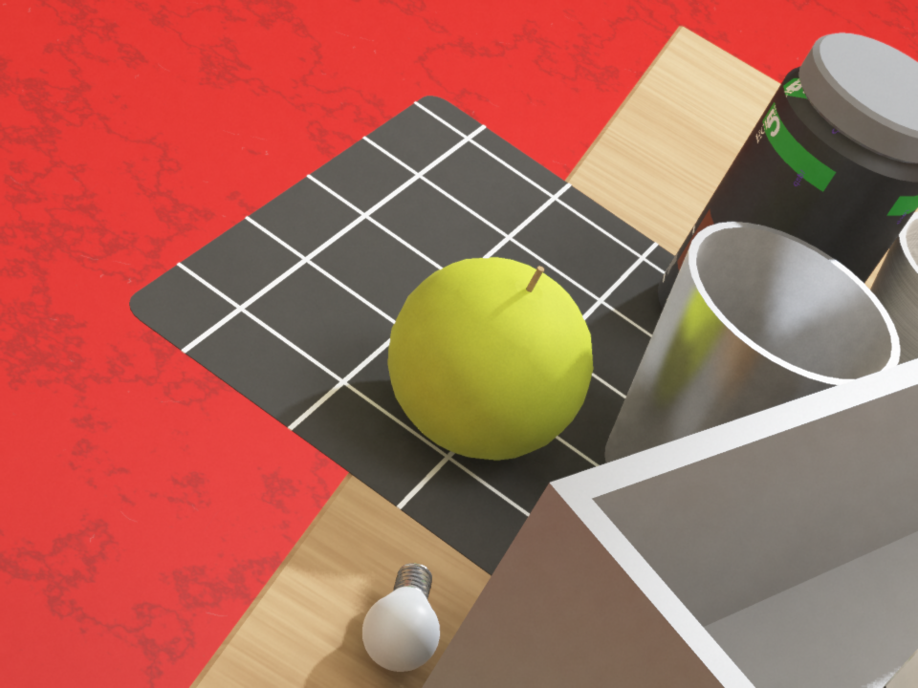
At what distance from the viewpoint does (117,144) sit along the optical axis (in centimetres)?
198.5

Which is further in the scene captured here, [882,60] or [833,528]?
[882,60]

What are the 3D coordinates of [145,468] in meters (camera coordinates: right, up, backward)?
(-0.269, -0.107, -1.663)

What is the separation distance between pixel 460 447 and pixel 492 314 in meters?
0.051

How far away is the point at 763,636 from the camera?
27.52 inches

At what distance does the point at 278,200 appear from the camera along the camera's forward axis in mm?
781

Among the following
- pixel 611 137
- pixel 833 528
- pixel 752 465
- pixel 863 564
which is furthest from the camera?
pixel 611 137

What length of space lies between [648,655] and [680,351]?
0.195 metres

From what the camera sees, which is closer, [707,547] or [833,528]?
[707,547]

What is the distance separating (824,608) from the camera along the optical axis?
725 millimetres

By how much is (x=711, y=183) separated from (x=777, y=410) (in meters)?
0.352

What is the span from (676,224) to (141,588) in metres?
0.801

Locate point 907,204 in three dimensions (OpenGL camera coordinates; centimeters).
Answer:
(17.6, 5.5, -76.1)

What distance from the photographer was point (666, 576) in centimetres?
62.1

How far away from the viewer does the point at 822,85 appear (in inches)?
29.34

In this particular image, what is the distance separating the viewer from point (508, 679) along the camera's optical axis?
21.75 inches

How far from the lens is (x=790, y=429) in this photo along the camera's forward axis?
1.941ft
